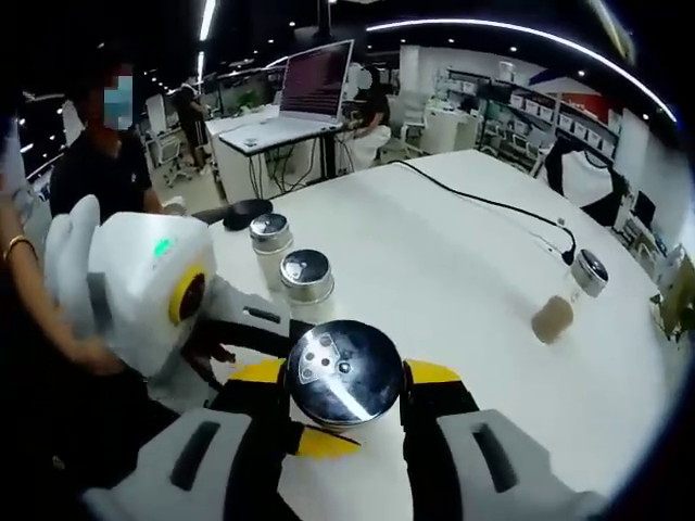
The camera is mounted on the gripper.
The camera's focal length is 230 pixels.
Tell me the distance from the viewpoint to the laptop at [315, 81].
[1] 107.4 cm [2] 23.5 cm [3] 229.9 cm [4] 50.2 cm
[4]
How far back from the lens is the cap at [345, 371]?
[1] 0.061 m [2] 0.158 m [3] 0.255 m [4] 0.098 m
[4]
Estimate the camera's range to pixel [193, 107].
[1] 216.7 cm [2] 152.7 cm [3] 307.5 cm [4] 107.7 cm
[1]
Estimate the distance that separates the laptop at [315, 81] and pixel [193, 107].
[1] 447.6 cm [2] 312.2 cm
[2]
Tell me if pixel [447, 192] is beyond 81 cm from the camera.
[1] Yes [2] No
[2]
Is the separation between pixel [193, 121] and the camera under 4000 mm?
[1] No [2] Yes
[2]
